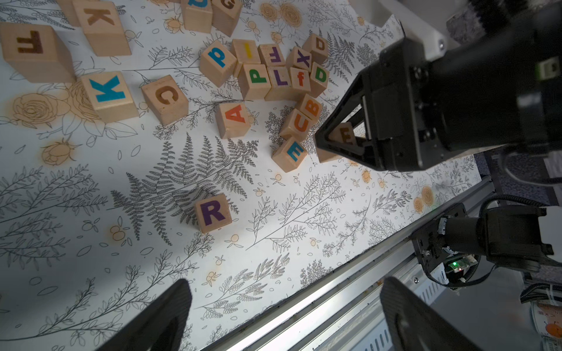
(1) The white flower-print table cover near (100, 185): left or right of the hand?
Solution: Left.
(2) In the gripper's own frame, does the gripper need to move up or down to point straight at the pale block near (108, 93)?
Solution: Up.
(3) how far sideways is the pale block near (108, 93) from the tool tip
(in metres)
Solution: Left: 0.152 m.
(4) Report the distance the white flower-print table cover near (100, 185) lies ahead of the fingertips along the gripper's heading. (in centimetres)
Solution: 9.5 cm.
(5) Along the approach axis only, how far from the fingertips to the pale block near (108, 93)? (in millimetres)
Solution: 120 mm.
